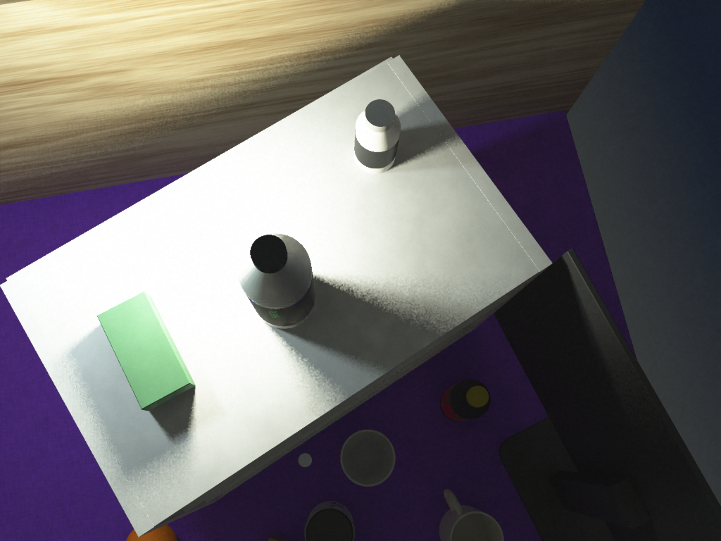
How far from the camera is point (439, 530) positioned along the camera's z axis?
1110mm

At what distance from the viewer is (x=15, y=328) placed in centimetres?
117.2

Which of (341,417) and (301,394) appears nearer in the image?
(301,394)

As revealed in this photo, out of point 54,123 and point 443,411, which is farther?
point 443,411

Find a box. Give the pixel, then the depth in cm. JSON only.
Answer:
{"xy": [146, 351], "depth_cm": 70.1}

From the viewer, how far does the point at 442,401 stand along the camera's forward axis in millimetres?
1134

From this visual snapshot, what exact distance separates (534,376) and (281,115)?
56.5cm

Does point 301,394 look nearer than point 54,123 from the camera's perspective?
Yes

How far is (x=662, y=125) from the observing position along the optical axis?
2.025 metres

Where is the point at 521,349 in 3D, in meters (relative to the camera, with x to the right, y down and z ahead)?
(0.244, 0.119, 1.057)

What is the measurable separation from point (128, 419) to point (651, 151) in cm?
175.3

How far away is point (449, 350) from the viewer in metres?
1.187

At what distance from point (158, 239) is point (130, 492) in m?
0.263

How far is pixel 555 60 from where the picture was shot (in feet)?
3.628

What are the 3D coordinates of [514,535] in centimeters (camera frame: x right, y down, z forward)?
(24.7, 42.4, 111.7)

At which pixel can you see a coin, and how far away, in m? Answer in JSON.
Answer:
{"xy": [305, 460], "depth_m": 1.133}

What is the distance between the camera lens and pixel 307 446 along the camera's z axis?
44.91 inches

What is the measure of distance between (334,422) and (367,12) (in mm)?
634

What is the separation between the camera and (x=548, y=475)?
1.132 meters
